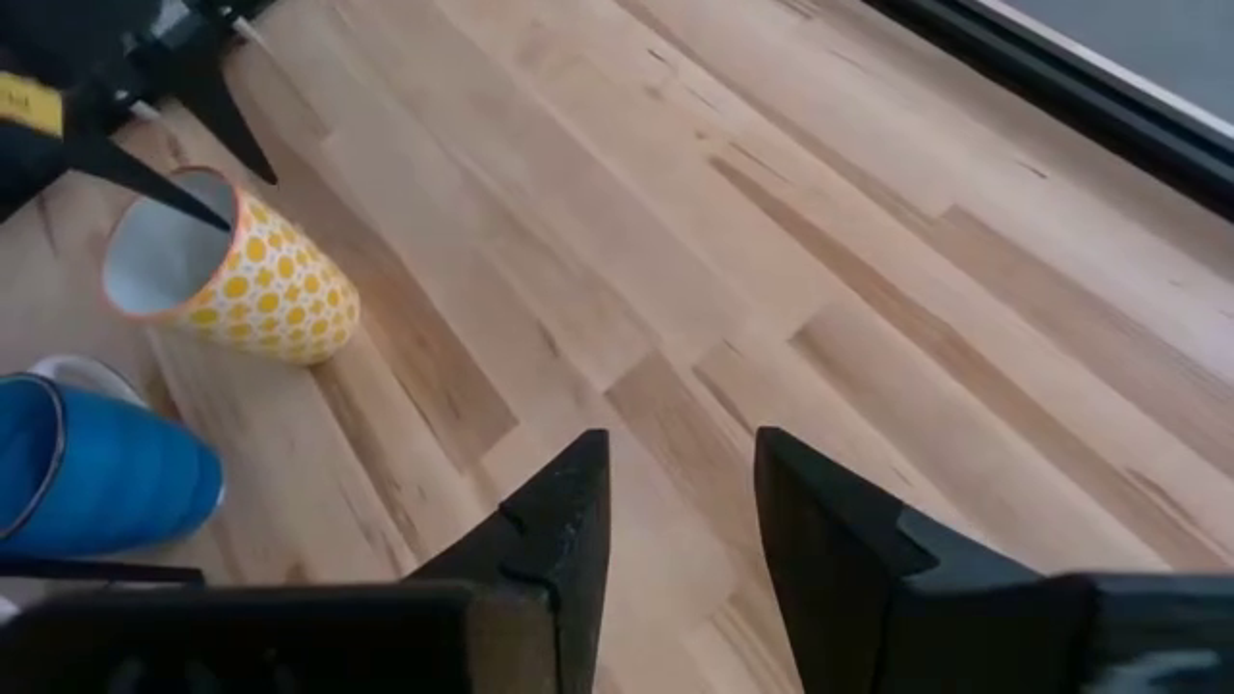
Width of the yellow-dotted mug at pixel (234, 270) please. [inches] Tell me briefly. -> About 3.0 inches, judging by the image.
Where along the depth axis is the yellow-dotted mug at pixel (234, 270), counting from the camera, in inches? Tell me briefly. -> Estimated at 11.7 inches.
